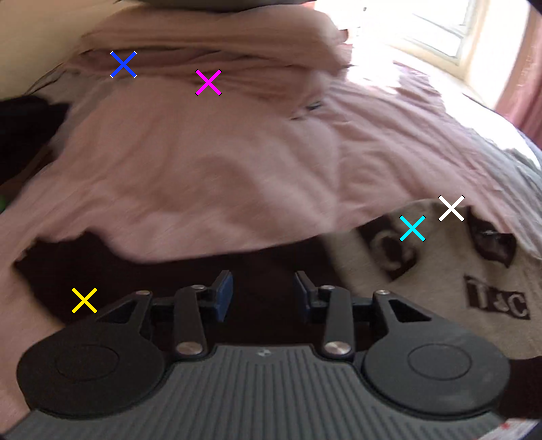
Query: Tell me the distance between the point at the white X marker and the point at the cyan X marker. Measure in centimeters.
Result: Roughly 8.6 cm.
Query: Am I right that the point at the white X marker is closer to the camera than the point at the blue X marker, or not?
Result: yes
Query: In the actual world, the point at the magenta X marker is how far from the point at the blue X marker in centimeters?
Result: Roughly 24.3 cm.
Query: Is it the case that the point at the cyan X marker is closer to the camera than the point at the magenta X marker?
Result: yes
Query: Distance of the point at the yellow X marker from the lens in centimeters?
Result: Somewhere near 16.7 cm.
